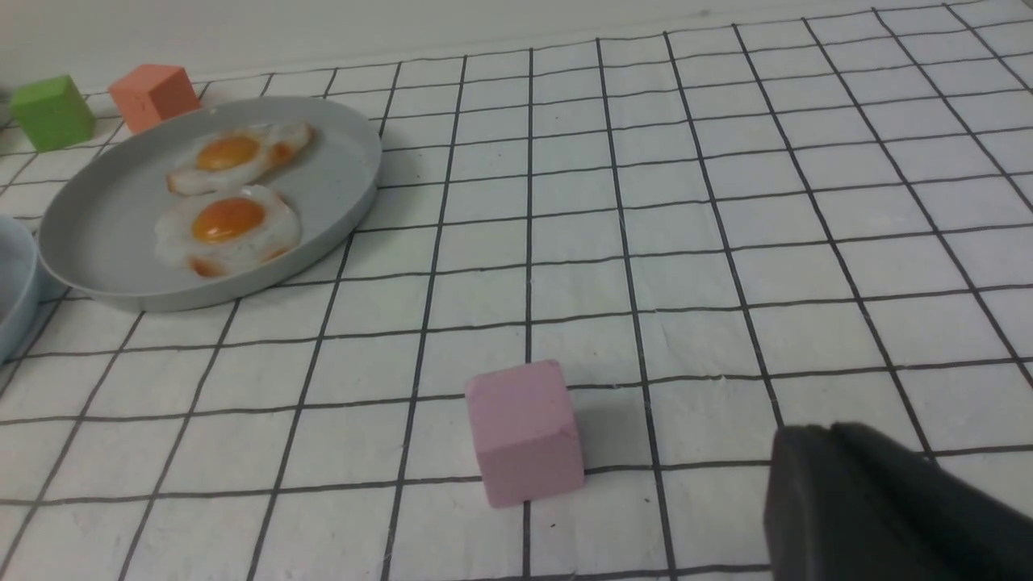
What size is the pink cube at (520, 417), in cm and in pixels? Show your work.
Real size ≈ 4.7 cm
Edges: (509, 367), (540, 498)
Size in the image = √((540 − 509)² + (498 − 367)²) = 135 px
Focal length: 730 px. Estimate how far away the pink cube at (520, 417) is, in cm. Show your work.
Depth = focal length × real size / size in the image = 730 × 4.7 / 135 = 25.4 cm
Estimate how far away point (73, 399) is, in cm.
32.4
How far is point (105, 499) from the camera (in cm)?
28.4
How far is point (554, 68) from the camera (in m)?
0.507
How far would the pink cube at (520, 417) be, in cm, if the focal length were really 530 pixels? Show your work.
Depth = focal length × real size / size in the image = 530 × 4.7 / 135 = 18.5 cm
